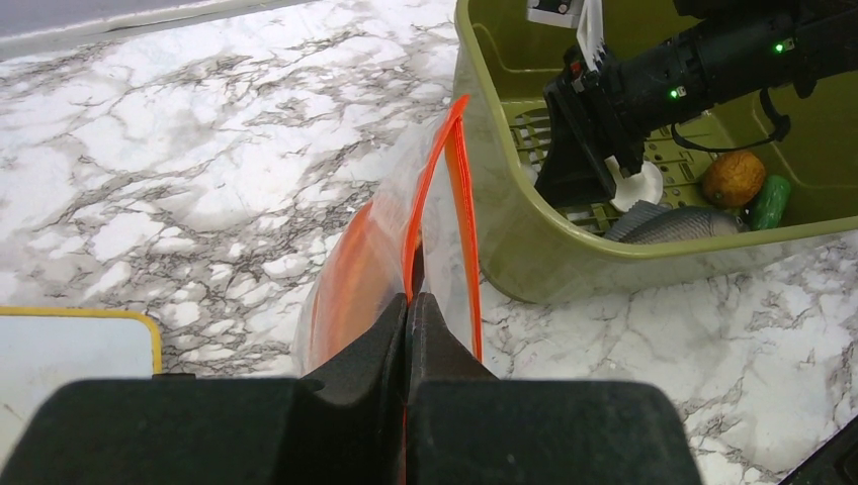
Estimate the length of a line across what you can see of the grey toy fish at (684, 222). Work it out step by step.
True size ≈ 12.5 cm
Edges: (616, 222), (743, 222)
Apparent size = 743 - 616 = 127 px
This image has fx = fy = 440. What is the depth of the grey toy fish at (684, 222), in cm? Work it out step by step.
Depth = focal length * true size / apparent size = 440 * 12.5 / 127 = 43.3 cm
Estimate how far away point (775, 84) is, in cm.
27.7
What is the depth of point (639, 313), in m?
0.431
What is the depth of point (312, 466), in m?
0.042
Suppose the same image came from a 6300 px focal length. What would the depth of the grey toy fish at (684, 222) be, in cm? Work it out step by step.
Depth = focal length * true size / apparent size = 6300 * 12.5 / 127 = 620.1 cm
